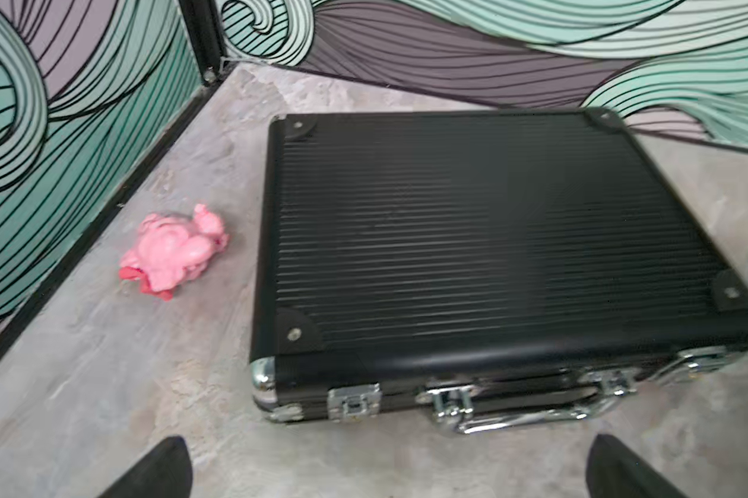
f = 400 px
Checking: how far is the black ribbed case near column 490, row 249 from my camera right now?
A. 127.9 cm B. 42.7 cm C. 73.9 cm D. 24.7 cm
D. 24.7 cm
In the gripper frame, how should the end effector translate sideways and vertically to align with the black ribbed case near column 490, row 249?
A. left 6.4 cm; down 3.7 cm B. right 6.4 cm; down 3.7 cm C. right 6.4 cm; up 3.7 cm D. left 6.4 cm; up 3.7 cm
B. right 6.4 cm; down 3.7 cm
